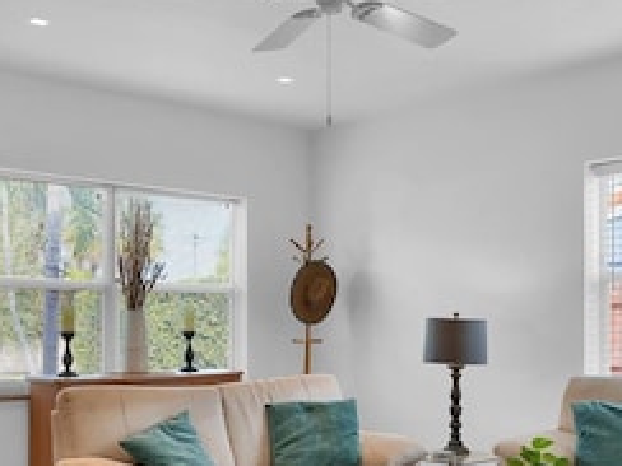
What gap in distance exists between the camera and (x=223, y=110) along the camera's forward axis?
6401 millimetres

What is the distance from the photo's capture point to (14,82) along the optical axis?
221 inches

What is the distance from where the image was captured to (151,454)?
387 centimetres

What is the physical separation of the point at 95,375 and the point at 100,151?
1390 mm

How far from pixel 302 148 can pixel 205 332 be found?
158cm

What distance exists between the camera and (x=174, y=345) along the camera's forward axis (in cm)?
625

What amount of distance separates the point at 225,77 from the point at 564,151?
2.02m

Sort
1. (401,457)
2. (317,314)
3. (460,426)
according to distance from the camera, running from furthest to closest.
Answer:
(317,314) → (460,426) → (401,457)

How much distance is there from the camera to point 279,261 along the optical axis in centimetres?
676

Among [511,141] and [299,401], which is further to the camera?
[511,141]

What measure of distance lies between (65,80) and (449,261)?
2.59 metres

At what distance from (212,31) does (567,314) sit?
2.49 metres

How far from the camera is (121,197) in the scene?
609cm

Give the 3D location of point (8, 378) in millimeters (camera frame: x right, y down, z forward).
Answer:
(-1781, 871, 5558)

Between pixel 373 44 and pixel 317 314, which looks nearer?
pixel 373 44

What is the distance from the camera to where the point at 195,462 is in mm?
3952

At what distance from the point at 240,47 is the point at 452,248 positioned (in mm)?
1908

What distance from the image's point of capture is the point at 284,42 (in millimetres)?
3994

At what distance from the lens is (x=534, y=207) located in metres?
5.52

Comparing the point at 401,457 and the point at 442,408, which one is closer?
the point at 401,457

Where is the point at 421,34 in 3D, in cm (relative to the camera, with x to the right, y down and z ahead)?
(45, -79, 381)

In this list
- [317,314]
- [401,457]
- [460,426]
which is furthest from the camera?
[317,314]

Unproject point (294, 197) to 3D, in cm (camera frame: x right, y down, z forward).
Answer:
(-11, -25, 692)
